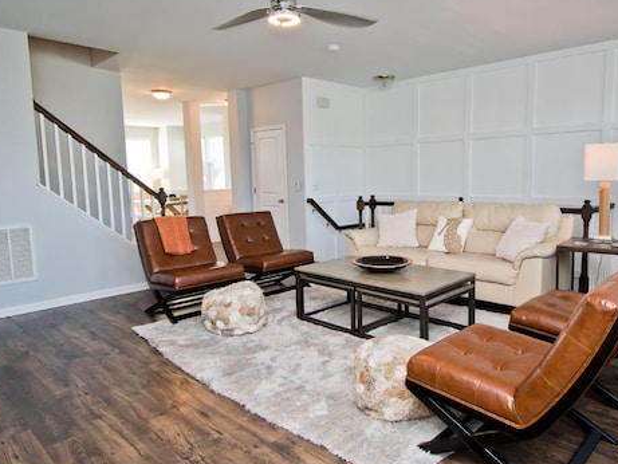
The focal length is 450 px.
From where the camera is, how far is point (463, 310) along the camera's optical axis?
4.04m

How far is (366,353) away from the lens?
7.54 ft

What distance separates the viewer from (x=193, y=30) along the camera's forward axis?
4122 millimetres

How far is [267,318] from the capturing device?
12.8 ft

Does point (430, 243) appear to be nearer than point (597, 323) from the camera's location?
No

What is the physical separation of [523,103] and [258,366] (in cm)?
431

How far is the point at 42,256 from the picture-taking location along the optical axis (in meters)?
4.62

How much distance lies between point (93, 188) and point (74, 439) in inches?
168

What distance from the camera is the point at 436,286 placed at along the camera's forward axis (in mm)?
3113

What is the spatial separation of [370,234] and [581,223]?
7.68ft

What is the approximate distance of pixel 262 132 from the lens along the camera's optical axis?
6753 millimetres

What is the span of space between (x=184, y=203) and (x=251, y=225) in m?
5.54

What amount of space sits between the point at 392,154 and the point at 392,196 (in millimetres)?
618

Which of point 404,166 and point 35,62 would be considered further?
point 404,166

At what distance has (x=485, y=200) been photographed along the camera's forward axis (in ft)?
18.2

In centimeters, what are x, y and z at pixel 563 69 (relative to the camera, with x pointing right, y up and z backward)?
(284, 182, -473)

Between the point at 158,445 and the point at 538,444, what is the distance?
1785 millimetres

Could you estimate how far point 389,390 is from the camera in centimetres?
221

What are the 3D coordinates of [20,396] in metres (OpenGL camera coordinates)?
(-1.69, -0.97, -2.80)

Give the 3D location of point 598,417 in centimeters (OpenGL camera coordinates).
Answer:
(149, -95, -219)

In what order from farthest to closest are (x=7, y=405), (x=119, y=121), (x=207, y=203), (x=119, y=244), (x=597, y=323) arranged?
(x=207, y=203) → (x=119, y=121) → (x=119, y=244) → (x=7, y=405) → (x=597, y=323)

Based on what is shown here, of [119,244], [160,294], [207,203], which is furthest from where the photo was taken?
[207,203]

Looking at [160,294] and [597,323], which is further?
[160,294]
